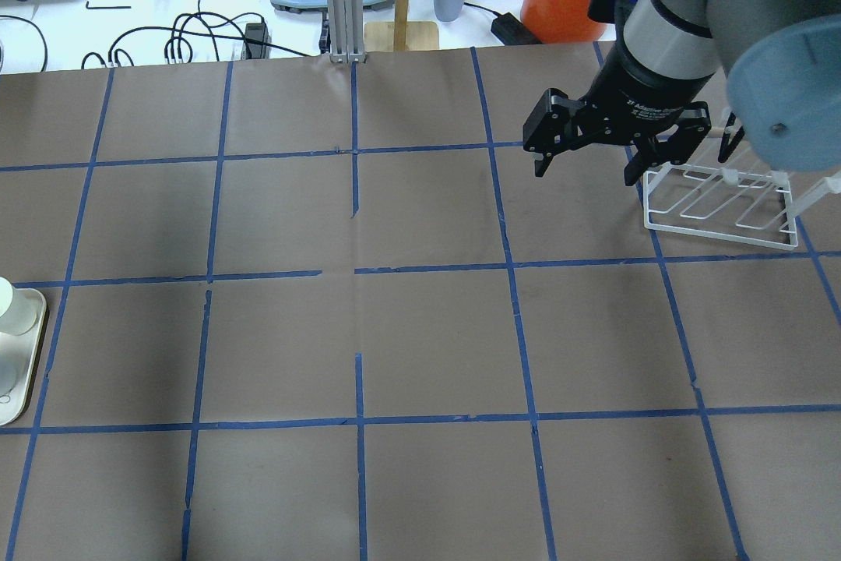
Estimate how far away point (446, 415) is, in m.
0.78
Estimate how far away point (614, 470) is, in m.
0.74
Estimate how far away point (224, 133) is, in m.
1.02
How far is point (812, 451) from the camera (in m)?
0.74
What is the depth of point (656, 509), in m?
0.72
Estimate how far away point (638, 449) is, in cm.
75.0
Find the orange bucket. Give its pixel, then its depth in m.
(550, 21), 1.102 m
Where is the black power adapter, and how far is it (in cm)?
(511, 31), 115.4 cm
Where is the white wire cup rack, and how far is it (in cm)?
(764, 209), 88.7 cm
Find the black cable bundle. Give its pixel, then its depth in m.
(251, 33), 1.204 m
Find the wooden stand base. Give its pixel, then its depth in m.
(402, 34), 1.144 m
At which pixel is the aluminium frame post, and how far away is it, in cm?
(346, 17), 97.0 cm
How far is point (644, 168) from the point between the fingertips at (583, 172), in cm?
5.7
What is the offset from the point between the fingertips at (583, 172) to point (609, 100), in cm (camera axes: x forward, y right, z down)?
-12.8, -3.5, -3.2
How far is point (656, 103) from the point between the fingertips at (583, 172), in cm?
15.3
